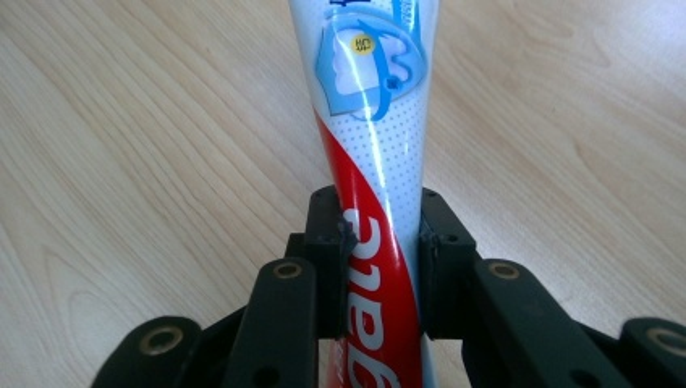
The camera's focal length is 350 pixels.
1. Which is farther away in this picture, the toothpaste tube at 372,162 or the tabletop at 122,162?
tabletop
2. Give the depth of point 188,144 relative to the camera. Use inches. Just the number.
7.6
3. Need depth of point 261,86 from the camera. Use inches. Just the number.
7.9
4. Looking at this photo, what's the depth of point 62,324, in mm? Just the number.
173
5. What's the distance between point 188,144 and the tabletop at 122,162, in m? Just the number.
0.039
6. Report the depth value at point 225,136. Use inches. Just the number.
7.6
